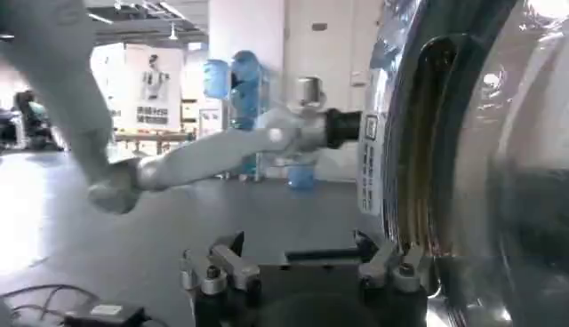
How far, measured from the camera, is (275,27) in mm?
2804

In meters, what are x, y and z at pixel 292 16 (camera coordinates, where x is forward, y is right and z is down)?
(2.814, 0.039, -1.466)

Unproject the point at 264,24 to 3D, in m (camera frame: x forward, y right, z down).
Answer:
(2.801, -0.224, -1.383)

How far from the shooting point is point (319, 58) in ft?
9.472

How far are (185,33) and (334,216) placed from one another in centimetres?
329.6

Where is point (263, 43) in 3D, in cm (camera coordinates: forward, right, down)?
(283.4, -23.5, -120.8)

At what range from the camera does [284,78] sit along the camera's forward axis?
2.931 meters

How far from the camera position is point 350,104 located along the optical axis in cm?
295.2

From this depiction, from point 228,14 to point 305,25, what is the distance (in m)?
0.740

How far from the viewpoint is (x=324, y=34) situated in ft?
9.331

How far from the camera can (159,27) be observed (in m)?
3.821

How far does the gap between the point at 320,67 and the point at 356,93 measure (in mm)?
443

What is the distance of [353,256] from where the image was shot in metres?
0.838

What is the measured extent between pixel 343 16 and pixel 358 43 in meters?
0.288

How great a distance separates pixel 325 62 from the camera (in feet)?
9.497

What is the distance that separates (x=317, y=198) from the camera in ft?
7.391
